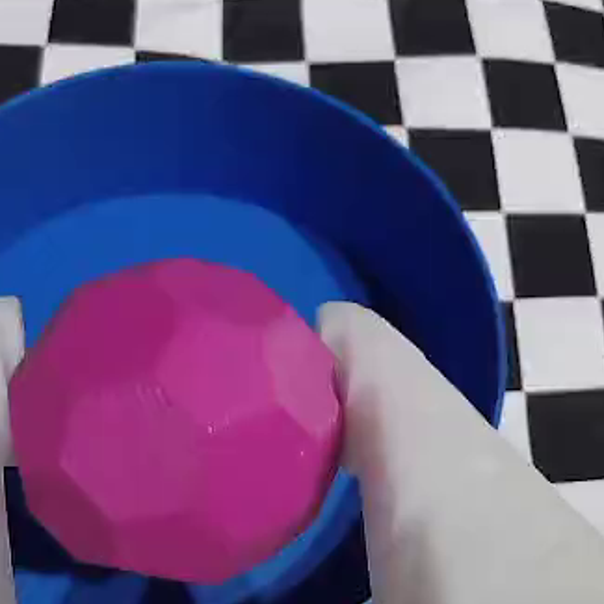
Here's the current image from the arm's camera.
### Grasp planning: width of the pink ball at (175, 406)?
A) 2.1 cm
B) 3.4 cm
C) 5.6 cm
B

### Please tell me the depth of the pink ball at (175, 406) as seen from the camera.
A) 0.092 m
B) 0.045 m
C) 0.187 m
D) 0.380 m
A

